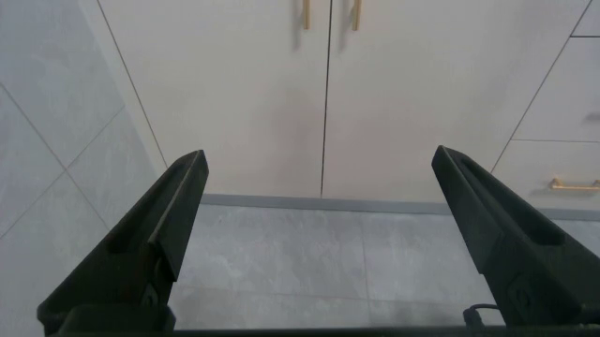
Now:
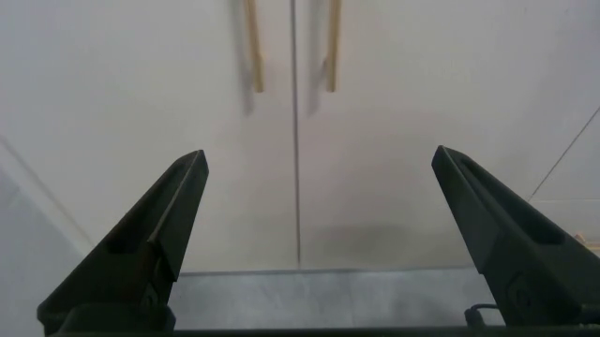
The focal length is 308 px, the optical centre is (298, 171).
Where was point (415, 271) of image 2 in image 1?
[418, 214]
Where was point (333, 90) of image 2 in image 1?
[356, 28]
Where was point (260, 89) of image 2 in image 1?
[306, 26]
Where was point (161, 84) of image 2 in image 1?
[241, 22]
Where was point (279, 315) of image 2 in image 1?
[302, 238]
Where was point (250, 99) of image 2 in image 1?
[299, 36]
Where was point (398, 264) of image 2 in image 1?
[402, 196]
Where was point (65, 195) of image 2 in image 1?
[155, 112]
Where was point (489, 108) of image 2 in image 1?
[469, 49]
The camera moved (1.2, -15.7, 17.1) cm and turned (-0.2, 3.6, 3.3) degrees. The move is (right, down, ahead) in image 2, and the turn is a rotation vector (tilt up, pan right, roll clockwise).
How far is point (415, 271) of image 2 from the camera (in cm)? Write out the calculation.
Same point in image 1: (418, 214)
Lens distortion: small
With the camera's turn undone = (418, 214) rotated by (0.2, -3.6, -3.3) degrees = (398, 206)
Shift in y = 206 - 271 = -65 px
Pixels from centre = 206 - 171 = 35 px
Depth = (focal length · move down - pixels from centre · move ahead) / shift = (308 · (-15.7) - 35 · 17.1) / (-65) = (-4835.6 - 598.5) / (-65) = -5434.1 / (-65) = 83.6 cm
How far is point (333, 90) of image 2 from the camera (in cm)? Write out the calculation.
Same point in image 1: (356, 28)
Lens distortion: small
With the camera's turn undone = (356, 28) rotated by (0.2, -3.6, -3.3) degrees = (328, 25)
Shift in y = 25 - 90 = -65 px
Pixels from centre = 25 - 171 = -146 px
Depth = (focal length · move down - pixels from centre · move ahead) / shift = (308 · (-15.7) - (-146) · 17.1) / (-65) = (-4835.6 - (-2496.6)) / (-65) = -2339 / (-65) = 36.0 cm
